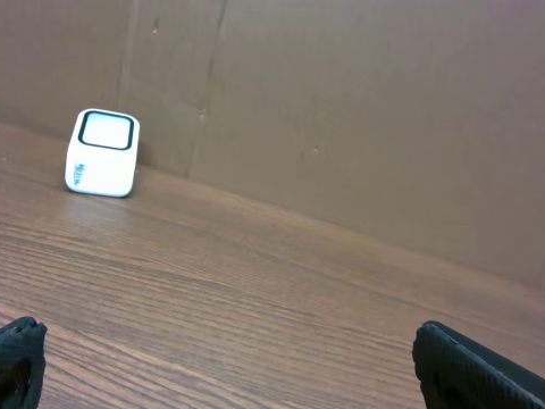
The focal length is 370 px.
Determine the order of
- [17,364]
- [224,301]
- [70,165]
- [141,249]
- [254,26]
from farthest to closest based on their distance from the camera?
[254,26] > [70,165] > [141,249] > [224,301] > [17,364]

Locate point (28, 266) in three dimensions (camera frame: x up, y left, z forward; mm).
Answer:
(-61, 239, 339)

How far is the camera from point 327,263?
523 millimetres

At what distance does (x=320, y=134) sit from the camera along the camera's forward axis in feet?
1.947

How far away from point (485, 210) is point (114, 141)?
0.582 m

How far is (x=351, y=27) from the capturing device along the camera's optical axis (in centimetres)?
53.1

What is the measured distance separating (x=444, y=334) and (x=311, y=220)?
548 mm

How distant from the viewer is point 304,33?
1.769ft

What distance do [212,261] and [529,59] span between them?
1.658ft

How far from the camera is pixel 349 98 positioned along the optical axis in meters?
0.568

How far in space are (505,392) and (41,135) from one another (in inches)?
28.96

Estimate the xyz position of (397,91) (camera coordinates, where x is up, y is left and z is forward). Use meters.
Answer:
(0.167, -0.183, 0.559)

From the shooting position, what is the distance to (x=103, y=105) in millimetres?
608

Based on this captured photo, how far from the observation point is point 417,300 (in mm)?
505

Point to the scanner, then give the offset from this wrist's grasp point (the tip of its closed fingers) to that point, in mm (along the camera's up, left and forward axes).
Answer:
(102, 153), offset (103, 221, 385)

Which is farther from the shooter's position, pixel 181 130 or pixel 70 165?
pixel 181 130

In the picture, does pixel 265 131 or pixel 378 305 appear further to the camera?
pixel 265 131

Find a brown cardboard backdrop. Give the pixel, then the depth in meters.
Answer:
(355,114), 0.576 meters

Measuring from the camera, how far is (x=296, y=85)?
568mm
